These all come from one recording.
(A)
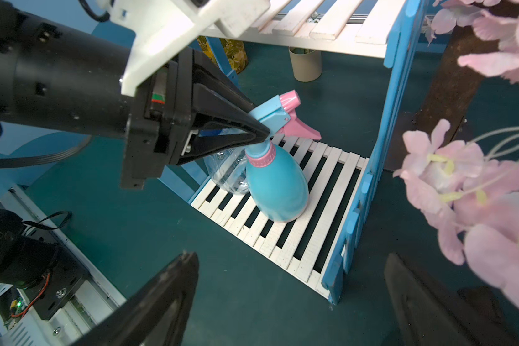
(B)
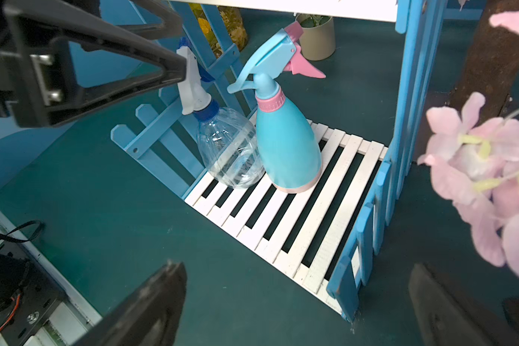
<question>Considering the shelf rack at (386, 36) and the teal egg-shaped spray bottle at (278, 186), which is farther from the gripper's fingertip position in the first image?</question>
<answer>teal egg-shaped spray bottle</answer>
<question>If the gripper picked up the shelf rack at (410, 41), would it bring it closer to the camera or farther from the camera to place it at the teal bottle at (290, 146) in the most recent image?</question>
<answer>farther</answer>
